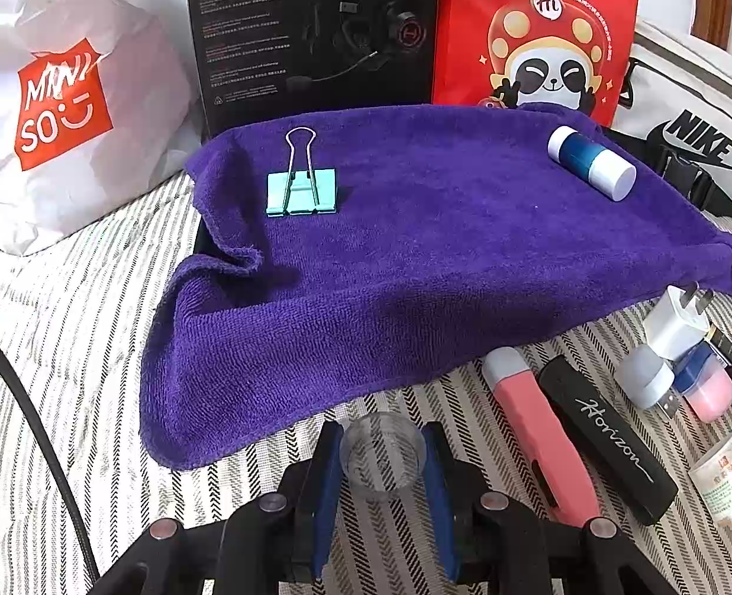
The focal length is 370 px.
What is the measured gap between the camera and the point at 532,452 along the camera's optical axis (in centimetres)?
10.6

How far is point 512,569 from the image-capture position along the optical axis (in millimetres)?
47

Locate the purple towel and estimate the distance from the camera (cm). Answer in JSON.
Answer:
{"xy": [417, 261], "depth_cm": 17.9}

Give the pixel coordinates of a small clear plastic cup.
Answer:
[383, 454]

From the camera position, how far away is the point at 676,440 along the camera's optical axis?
10.8cm

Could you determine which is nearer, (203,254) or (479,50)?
(203,254)

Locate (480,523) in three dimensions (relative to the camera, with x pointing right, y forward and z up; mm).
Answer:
(25, 64, -48)

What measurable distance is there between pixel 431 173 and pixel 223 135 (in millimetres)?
156

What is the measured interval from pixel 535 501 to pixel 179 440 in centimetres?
13.2

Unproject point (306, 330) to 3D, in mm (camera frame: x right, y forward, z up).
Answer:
(-19, 116, -10)

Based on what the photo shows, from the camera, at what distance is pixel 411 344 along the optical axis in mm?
126

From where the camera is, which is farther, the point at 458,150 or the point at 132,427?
the point at 458,150

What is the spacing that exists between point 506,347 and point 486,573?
9.3 centimetres

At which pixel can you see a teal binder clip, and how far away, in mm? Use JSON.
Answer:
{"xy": [302, 190], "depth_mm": 209}

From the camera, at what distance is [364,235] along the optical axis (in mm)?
195

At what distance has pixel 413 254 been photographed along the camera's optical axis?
18.4cm

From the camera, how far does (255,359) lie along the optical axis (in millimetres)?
115

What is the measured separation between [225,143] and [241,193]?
0.06 meters

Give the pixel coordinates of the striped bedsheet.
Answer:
(62, 404)

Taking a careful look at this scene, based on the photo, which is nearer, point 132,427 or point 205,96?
point 132,427

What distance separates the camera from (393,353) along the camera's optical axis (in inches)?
4.98

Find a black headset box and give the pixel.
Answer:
[310, 19]
